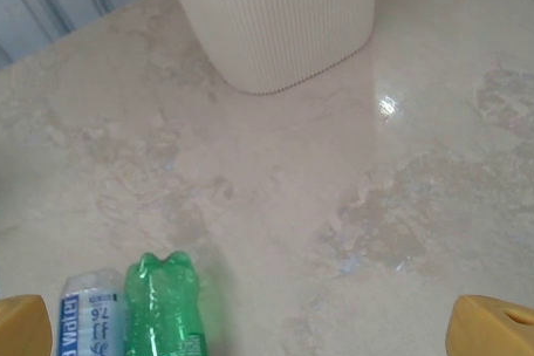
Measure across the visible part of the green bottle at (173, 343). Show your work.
Physical size: about 6.1 cm
Edge pixels: (126, 345), (205, 342)
Apparent size = sqrt((205 - 126)^2 + (345 - 342)^2) = 79 px
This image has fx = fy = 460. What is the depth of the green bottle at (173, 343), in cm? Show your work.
Distance from the camera = focal length * physical size / apparent size = 460 * 6.1 / 79 = 35.5 cm
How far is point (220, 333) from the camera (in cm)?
39.3
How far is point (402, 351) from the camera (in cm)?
35.4
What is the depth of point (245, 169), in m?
0.488
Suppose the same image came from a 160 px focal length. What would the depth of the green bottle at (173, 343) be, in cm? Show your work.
Distance from the camera = focal length * physical size / apparent size = 160 * 6.1 / 79 = 12.4 cm
